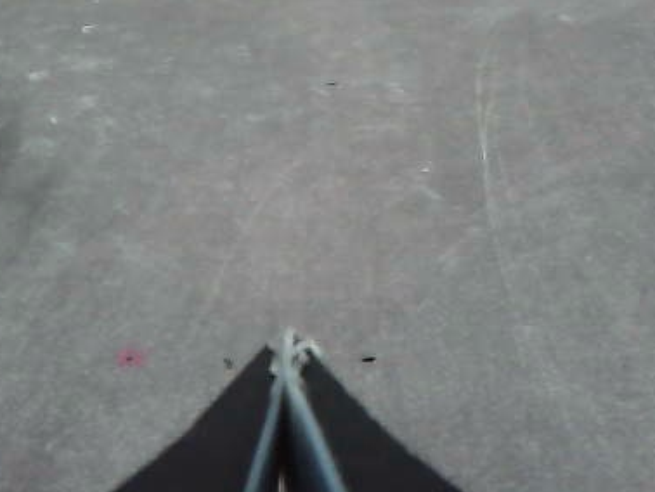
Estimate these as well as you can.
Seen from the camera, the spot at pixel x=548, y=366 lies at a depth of thirty centimetres.
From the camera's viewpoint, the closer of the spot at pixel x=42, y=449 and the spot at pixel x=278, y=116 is the spot at pixel x=42, y=449.
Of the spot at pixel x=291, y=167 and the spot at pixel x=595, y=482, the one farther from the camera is the spot at pixel x=291, y=167.
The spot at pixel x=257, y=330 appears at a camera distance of thirty-one centimetres.
